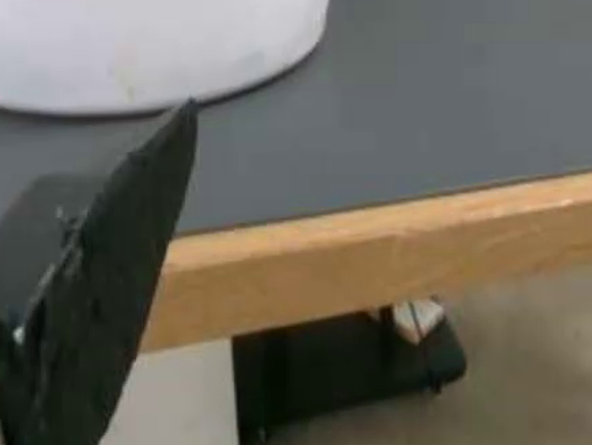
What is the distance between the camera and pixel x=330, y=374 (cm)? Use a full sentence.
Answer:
The camera is separated from pixel x=330, y=374 by 128.0 centimetres.
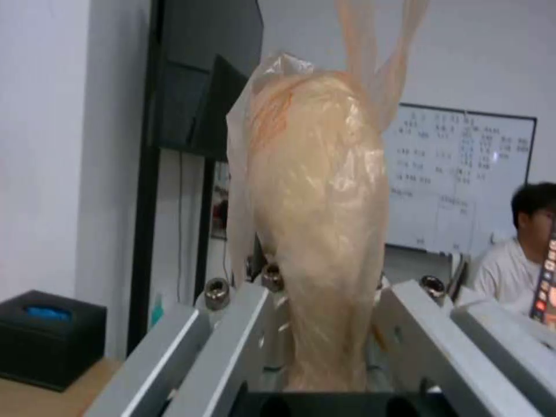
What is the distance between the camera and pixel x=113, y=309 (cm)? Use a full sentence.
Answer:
The camera is separated from pixel x=113, y=309 by 92.1 centimetres.
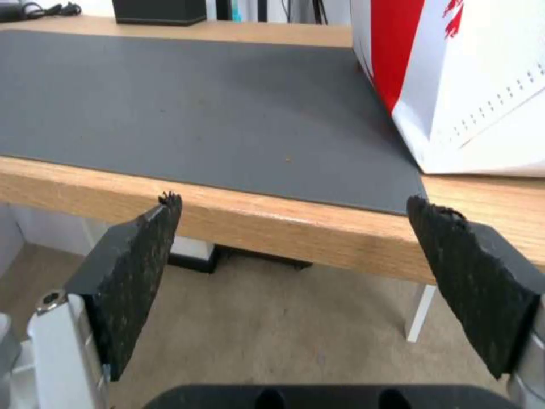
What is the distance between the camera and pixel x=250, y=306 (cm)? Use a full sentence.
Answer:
The camera is separated from pixel x=250, y=306 by 111.1 centimetres.
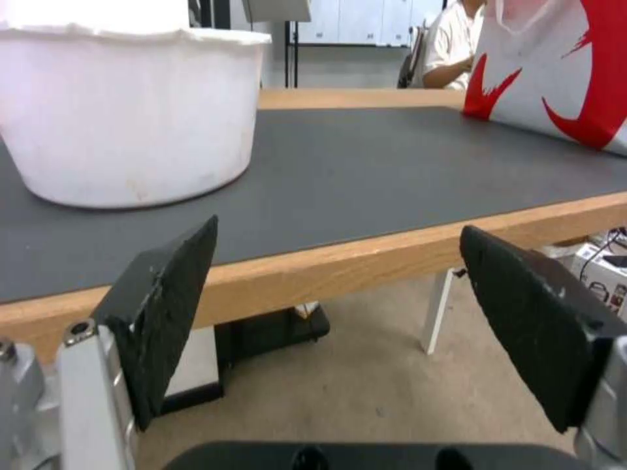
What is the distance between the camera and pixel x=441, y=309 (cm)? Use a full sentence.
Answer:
The camera is separated from pixel x=441, y=309 by 122.4 centimetres.
